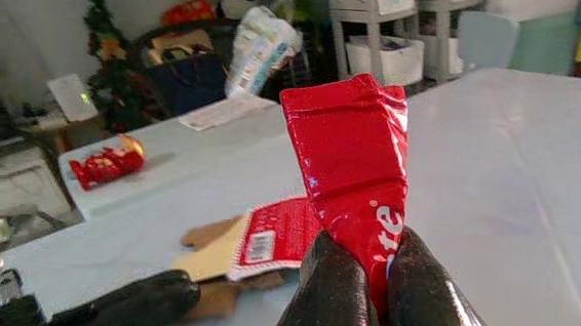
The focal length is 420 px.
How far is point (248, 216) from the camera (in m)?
0.343
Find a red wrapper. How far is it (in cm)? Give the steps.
Location: (354, 169)
Endpoints: (312, 206), (408, 186)
Span in pixels = √((408 - 312)² + (206 - 186)²) = 98 px
True span ≈ 2.2 cm
Distance from the camera = focal length · true span / span in pixels = 420 · 2.2 / 98 = 9.4 cm
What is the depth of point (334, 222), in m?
0.089
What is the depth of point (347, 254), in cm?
8.1
